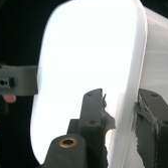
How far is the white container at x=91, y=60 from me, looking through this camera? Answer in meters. 0.145 m.
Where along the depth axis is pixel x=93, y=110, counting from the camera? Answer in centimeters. 8.5 cm.
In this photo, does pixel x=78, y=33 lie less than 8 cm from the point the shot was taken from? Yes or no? No.
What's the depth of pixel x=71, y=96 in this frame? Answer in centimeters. 16.7 cm.
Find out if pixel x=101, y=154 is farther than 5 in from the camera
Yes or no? No.
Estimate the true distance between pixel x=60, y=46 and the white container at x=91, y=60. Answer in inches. 1.8 in.
